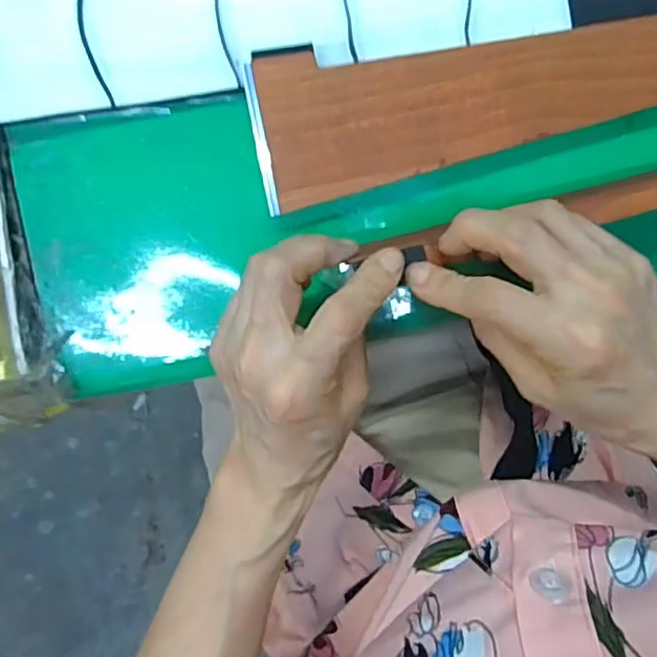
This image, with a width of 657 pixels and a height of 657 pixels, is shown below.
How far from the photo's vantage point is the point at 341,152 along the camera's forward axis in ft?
1.020

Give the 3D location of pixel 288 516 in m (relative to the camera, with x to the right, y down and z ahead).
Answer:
(-0.016, 0.080, 0.298)

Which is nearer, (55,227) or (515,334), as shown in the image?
(515,334)

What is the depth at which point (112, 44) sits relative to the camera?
0.307 metres

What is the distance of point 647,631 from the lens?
178 mm

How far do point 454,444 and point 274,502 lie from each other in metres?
0.137

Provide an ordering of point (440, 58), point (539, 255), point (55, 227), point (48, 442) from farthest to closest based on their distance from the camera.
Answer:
1. point (48, 442)
2. point (55, 227)
3. point (440, 58)
4. point (539, 255)

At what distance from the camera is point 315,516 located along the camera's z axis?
418 millimetres

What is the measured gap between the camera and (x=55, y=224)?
12.95 inches

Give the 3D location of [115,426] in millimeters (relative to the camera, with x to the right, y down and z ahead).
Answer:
(-332, 143, 1057)

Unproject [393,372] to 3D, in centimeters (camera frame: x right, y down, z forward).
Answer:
(5.1, 2.9, 47.2)

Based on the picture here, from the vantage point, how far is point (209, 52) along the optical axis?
1.020ft

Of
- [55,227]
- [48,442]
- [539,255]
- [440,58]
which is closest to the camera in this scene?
[539,255]

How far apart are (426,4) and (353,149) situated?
0.094 m

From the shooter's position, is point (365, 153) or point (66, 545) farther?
point (66, 545)

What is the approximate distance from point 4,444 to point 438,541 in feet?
2.855

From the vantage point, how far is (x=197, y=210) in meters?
0.333

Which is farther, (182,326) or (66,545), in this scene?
(66,545)

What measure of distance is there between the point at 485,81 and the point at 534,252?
0.417 feet

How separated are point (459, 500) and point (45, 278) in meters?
0.241

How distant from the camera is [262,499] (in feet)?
0.966

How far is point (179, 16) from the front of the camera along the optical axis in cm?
30.5

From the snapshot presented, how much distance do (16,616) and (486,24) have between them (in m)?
1.140
